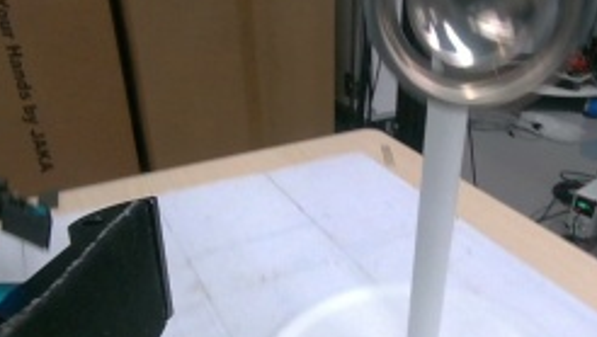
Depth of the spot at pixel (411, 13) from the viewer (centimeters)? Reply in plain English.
The distance between the lens and the spot at pixel (411, 13) is 20.9 cm.
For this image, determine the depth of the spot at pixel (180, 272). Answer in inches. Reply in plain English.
The camera sees the spot at pixel (180, 272) at a depth of 18.1 in.
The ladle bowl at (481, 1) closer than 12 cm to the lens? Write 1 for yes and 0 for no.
0
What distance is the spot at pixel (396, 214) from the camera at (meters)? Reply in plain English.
Relative to the camera, the spot at pixel (396, 214) sits at a depth of 0.529 m.
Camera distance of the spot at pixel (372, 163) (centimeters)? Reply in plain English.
Measured from the camera, the spot at pixel (372, 163) is 64.3 cm away.
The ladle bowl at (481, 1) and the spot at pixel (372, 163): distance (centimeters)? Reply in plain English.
A string stretched from the ladle bowl at (481, 1) to the spot at pixel (372, 163) would measure 44.5 cm.
